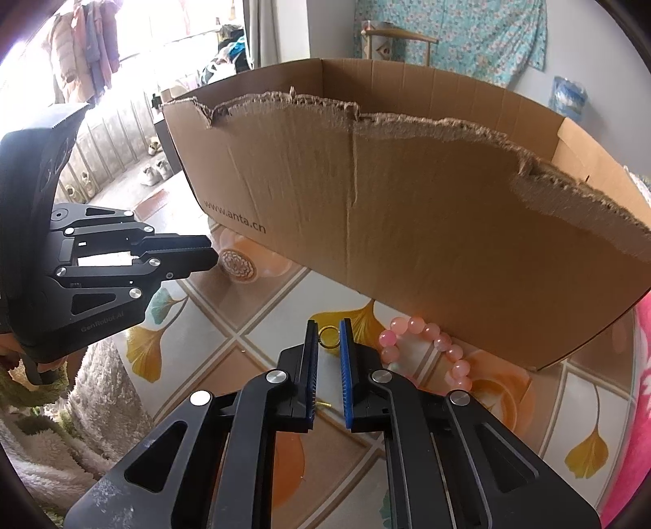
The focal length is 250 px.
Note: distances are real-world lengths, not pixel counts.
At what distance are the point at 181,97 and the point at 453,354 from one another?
258 millimetres

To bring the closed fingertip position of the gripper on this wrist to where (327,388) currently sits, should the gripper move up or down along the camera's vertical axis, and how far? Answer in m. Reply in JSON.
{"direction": "down", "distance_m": 0.025}

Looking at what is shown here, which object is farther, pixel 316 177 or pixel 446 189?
pixel 316 177

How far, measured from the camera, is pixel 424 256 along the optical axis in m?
0.094

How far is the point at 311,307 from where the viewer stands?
14.5 centimetres

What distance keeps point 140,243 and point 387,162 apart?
0.154 m

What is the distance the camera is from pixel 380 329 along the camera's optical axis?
13.4cm

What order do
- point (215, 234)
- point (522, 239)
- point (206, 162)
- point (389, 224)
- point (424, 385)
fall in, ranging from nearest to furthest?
point (522, 239) < point (389, 224) < point (424, 385) < point (206, 162) < point (215, 234)

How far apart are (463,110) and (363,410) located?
0.274m

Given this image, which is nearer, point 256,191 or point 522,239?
point 522,239

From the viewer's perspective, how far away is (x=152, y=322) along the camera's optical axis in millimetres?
138

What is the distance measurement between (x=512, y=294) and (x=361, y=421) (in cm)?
7.3

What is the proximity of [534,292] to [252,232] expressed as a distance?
0.546ft

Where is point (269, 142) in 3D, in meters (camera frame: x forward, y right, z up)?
(0.092, -0.026, 0.052)

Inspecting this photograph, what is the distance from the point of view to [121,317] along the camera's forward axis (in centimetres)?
8.6

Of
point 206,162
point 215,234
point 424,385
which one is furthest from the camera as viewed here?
point 215,234

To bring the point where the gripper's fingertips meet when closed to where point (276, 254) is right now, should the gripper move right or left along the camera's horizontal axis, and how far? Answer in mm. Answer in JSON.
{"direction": "left", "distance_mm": 41}

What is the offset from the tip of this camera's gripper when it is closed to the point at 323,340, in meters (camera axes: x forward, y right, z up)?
(0.001, -0.006, -0.003)

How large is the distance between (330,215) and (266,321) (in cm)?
7.4

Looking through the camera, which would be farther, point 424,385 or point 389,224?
point 424,385

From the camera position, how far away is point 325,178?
9.2 cm

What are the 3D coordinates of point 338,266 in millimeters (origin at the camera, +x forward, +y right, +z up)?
(137, 3, 0)

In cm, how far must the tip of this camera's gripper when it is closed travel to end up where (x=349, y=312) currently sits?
1.8

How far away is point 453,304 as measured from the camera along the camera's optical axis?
104 millimetres

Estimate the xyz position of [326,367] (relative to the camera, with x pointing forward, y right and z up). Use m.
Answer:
(0.122, -0.003, -0.052)

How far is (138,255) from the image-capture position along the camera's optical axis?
0.125 metres

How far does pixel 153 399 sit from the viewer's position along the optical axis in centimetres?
10.4
